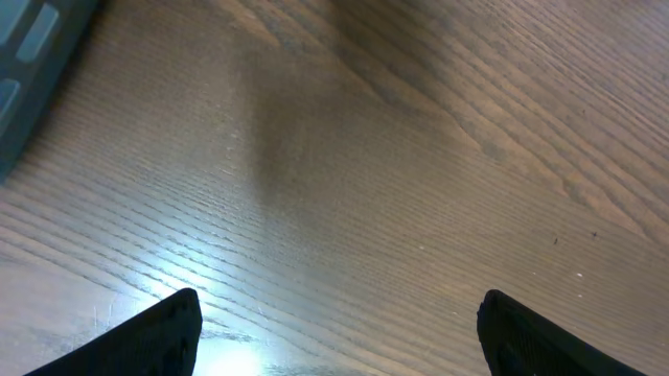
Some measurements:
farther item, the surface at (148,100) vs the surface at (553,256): surface at (553,256)
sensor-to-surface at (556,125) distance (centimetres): 26.7
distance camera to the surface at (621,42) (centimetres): 27.6
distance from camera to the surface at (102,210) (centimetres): 20.5
